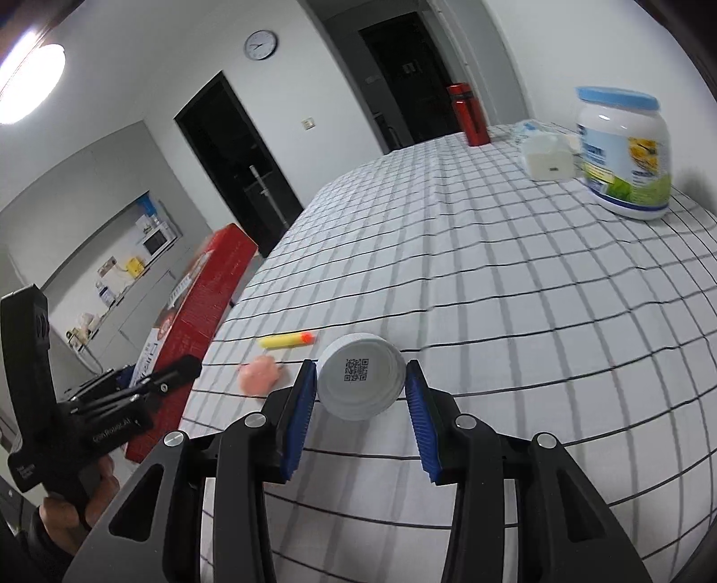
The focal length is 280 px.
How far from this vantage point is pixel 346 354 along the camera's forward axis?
109 mm

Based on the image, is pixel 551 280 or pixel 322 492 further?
pixel 551 280

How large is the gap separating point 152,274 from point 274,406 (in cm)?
291.0

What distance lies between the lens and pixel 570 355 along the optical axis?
0.521 ft

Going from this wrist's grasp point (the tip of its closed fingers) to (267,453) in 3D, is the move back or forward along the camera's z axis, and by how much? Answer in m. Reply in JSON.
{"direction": "back", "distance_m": 0.062}

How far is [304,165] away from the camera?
7.181ft

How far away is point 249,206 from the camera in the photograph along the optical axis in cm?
282.4

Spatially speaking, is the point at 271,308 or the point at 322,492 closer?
the point at 322,492

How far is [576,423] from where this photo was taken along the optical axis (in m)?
0.124

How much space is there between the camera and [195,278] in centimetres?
18.3

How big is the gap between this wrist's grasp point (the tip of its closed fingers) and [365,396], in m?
0.013

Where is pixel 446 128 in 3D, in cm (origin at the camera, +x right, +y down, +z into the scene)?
(109.3, -226.4, 288.3)

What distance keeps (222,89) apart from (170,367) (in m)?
2.824

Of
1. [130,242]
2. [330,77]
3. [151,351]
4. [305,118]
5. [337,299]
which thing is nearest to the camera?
[151,351]

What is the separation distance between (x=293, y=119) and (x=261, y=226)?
4.613 ft

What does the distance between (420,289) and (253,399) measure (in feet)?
0.705

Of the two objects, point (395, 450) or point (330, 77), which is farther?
point (330, 77)

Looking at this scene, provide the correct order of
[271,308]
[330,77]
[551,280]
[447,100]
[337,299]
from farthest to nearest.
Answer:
[447,100] > [330,77] > [271,308] > [337,299] > [551,280]

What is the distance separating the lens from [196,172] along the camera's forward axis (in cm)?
236.4

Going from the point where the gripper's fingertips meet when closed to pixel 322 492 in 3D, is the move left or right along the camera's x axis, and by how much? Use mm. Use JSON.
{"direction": "left", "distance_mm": 29}

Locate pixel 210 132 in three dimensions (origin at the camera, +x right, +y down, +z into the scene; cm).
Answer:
(-152.4, -176.6, 208.3)

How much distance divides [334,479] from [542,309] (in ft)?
0.706

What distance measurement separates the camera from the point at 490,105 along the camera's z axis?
1.440m

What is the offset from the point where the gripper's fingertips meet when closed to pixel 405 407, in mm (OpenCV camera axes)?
(33, 40, 67)

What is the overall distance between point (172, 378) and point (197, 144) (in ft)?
10.176

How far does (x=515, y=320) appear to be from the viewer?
206mm

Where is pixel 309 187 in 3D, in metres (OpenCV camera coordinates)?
(-0.470, -1.088, 2.349)
